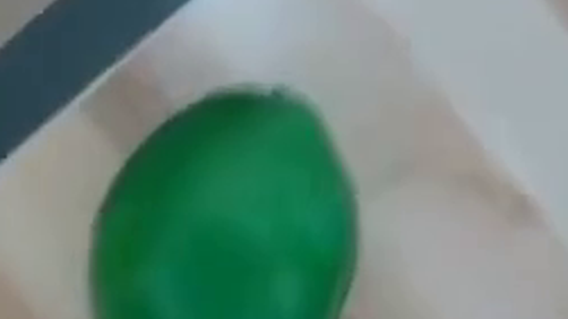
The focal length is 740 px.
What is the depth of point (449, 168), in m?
0.24
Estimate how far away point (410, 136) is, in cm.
23.4
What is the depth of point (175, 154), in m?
0.18
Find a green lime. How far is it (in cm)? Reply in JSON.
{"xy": [225, 245], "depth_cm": 17.8}
